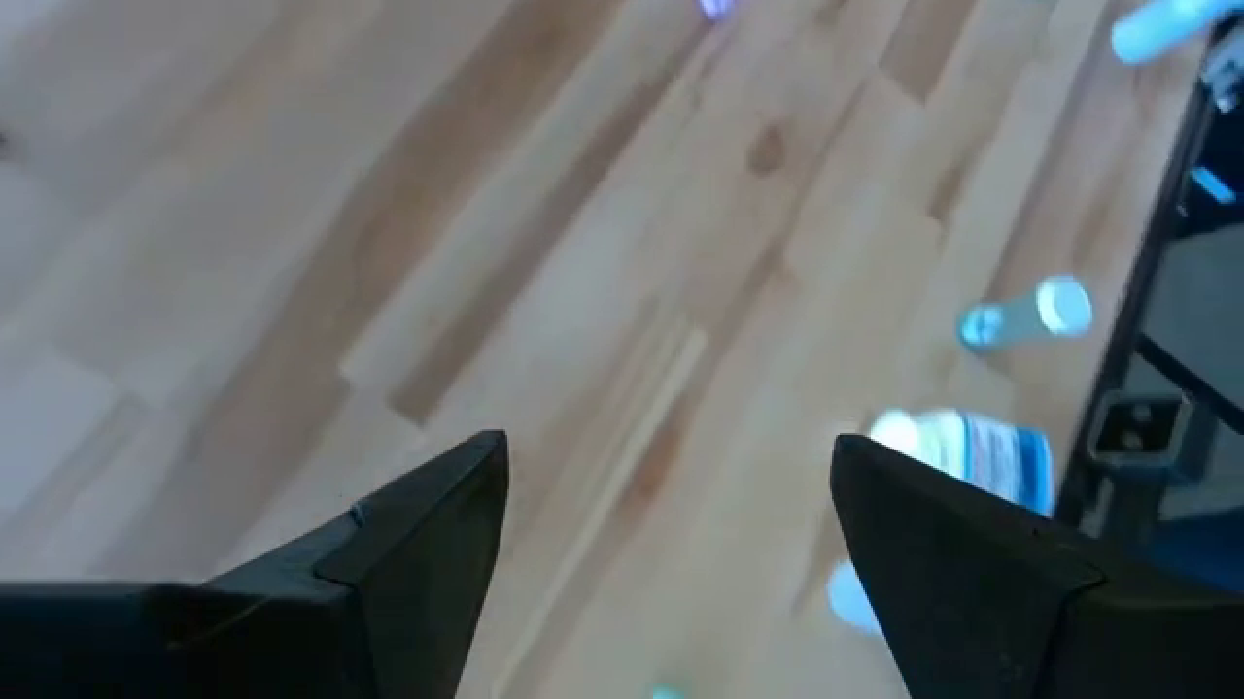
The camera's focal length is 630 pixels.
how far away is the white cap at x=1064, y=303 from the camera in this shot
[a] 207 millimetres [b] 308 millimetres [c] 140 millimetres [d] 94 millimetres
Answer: [b] 308 millimetres
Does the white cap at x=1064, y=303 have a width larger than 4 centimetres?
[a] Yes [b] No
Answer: [b] No
